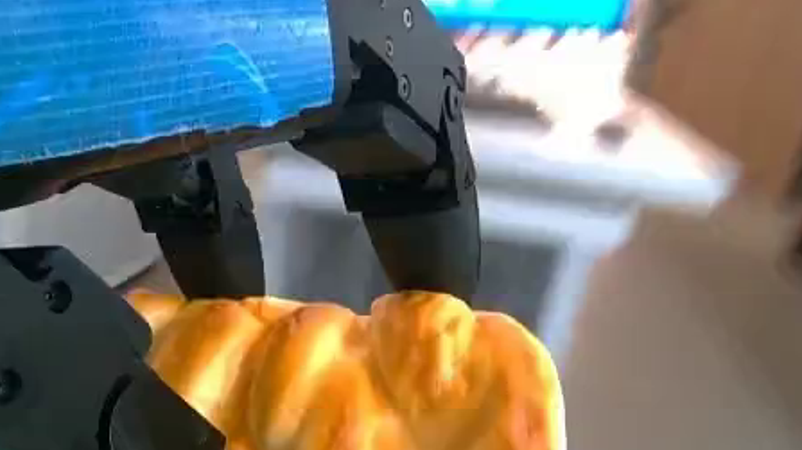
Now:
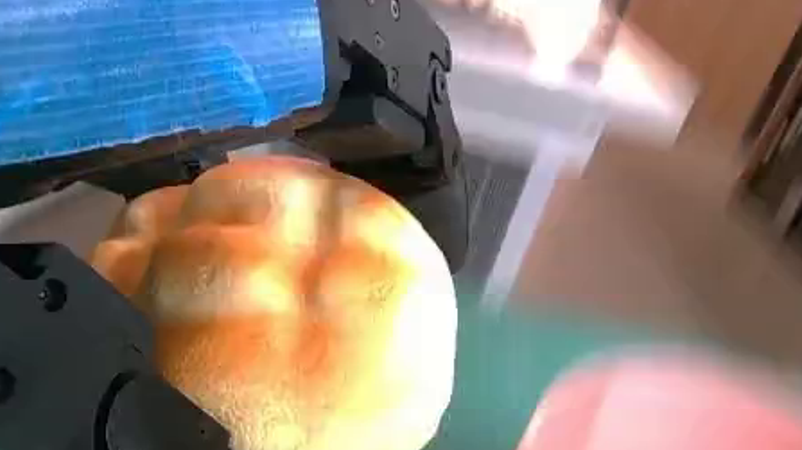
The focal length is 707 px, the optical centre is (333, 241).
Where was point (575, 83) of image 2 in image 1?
[600, 161]
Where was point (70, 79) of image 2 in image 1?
on the gripper
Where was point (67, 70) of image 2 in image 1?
on the gripper
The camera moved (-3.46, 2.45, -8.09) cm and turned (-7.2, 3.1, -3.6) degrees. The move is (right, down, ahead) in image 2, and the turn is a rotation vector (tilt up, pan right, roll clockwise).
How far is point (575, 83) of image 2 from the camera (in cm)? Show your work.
Same point in image 1: (600, 161)
Lens distortion: small
Without the rotation = (600, 161) rotated by (7.2, -3.1, 3.6) degrees = (569, 88)
Parallax in x = 569 − 575 = -6 px, too small to triangulate
Depth ≈ 91.7 cm
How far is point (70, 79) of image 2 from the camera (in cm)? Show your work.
Same point in image 1: it moves with the camera, so can't triangulate
Depth ≈ 6.3 cm
